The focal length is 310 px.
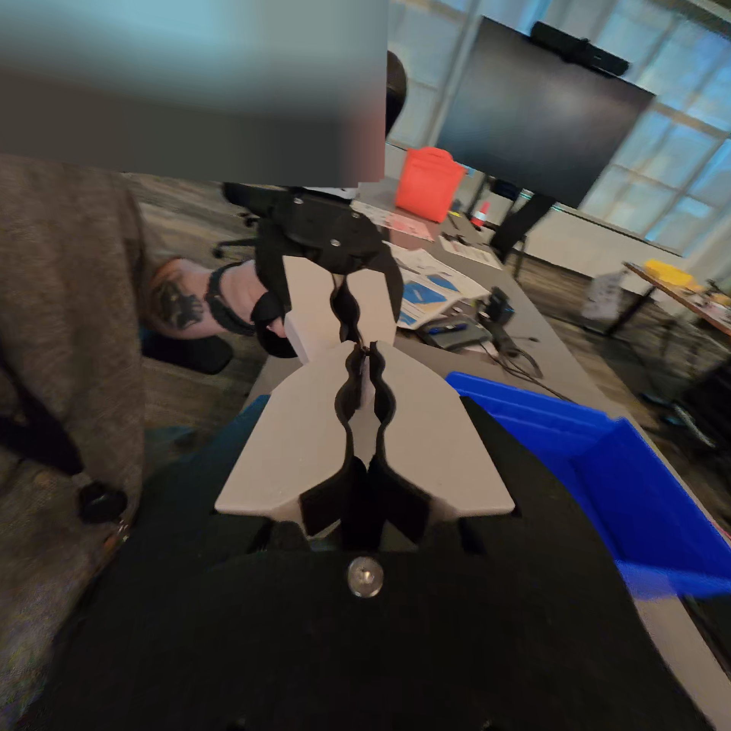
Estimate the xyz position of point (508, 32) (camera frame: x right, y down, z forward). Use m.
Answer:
(1.176, -2.736, 2.523)

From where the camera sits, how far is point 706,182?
4274 millimetres

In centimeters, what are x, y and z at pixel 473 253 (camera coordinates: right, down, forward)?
(50.6, -52.6, 144.3)

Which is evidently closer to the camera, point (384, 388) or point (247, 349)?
point (384, 388)

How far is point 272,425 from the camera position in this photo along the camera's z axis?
3.31 inches

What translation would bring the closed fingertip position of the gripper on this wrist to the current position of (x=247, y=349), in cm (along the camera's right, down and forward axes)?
(-58.7, -7.0, 138.4)

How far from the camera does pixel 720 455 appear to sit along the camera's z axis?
1.66m

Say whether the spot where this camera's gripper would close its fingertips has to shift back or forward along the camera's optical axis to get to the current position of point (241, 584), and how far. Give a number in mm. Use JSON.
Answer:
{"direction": "back", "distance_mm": 96}

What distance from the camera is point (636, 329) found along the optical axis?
377.9 cm

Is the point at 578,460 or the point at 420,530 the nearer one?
the point at 420,530

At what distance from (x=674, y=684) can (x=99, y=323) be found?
0.35 metres

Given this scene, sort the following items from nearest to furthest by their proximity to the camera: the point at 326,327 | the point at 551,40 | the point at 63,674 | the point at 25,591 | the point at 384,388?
the point at 63,674, the point at 384,388, the point at 326,327, the point at 25,591, the point at 551,40

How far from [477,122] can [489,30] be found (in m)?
0.60

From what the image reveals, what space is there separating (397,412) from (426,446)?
0.54 inches

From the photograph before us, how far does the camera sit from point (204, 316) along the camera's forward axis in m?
0.36

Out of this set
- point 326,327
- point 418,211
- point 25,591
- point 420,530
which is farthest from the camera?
point 418,211

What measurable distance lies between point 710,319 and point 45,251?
313.8 centimetres

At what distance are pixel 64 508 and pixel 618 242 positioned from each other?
6.45 metres

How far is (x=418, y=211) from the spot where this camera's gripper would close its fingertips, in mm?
1785

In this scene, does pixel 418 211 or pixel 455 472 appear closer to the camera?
pixel 455 472

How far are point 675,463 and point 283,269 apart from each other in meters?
2.65

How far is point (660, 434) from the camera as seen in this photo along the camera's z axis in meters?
2.08

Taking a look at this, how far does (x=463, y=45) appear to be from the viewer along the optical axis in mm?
3630

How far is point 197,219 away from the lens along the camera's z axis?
2.48 meters

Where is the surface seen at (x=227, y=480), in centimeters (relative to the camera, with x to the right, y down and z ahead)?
(-3.1, 2.6, 6.9)

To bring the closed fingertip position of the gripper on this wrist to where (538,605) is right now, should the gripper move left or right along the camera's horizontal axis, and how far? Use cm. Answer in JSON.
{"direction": "right", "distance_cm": 2.7}

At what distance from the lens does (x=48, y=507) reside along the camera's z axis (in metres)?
0.24
